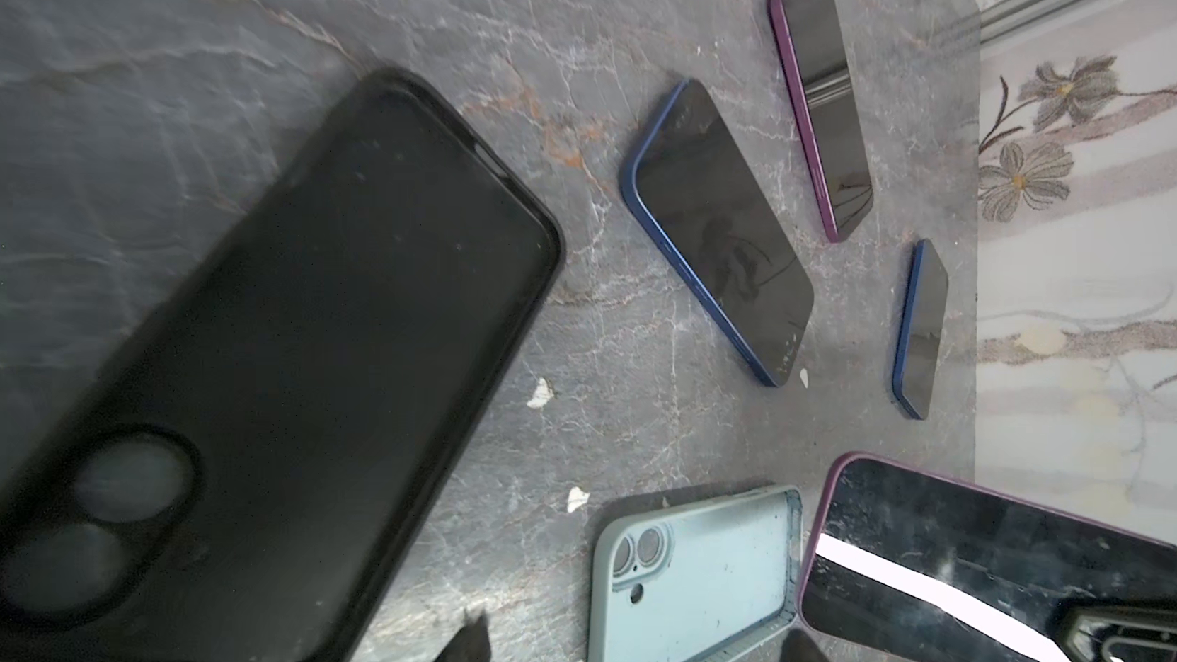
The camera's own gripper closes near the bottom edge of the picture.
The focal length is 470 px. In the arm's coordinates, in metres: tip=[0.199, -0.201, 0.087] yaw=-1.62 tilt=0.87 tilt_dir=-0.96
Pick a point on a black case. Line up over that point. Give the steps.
Black case: at (238, 614)
Going straight down, the gripper lands at: (457, 551)
Gap right in the image ≈ -0.054 m
Gap up in the image ≈ -0.002 m
Image right, in the arm's axes = (cos(yaw), sin(yaw)) = (cos(-1.62), sin(-1.62)) = (-0.049, -0.999)
Image up, in the arm's axes = (-sin(yaw), cos(yaw)) = (0.999, -0.049)
Move = gap right · image right + gap up · image up = -0.054 · (-0.049, -0.999) + (-0.002) · (0.999, -0.049) = (0.001, 0.054) m
Goal = tip + move = (0.199, -0.201) + (0.001, 0.054) = (0.200, -0.147) m
Distance to move = √(0.001² + 0.054²) = 0.054 m
Lined up before the move (within 0.02 m)? 0.054 ≥ 0.02, so no
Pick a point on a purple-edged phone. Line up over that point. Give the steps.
Purple-edged phone: at (946, 572)
Going straight down, the gripper lands at: (457, 551)
Gap right in the image ≈ 0.150 m
Gap up in the image ≈ -0.019 m
Image right, in the arm's axes = (cos(yaw), sin(yaw)) = (cos(-1.62), sin(-1.62)) = (-0.049, -0.999)
Image up, in the arm's axes = (-sin(yaw), cos(yaw)) = (0.999, -0.049)
Move = gap right · image right + gap up · image up = 0.150 · (-0.049, -0.999) + (-0.019) · (0.999, -0.049) = (-0.026, -0.149) m
Goal = tip + move = (0.199, -0.201) + (-0.026, -0.149) = (0.173, -0.350) m
Distance to move = √((-0.026)² + (-0.149)²) = 0.151 m
Lined up before the move (within 0.02 m)? 0.151 ≥ 0.02, so no
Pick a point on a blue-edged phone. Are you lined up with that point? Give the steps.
Blue-edged phone: at (927, 289)
Going straight down, the gripper lands at: (457, 551)
Gap right in the image ≈ 0.426 m
Gap up in the image ≈ 0.132 m
Image right, in the arm's axes = (cos(yaw), sin(yaw)) = (cos(-1.62), sin(-1.62)) = (-0.049, -0.999)
Image up, in the arm's axes = (-sin(yaw), cos(yaw)) = (0.999, -0.049)
Move = gap right · image right + gap up · image up = 0.426 · (-0.049, -0.999) + 0.132 · (0.999, -0.049) = (0.111, -0.432) m
Goal = tip + move = (0.199, -0.201) + (0.111, -0.432) = (0.310, -0.633) m
Distance to move = √(0.111² + (-0.432)²) = 0.446 m
Lined up (within 0.02 m)? 0.446 ≥ 0.02, so no
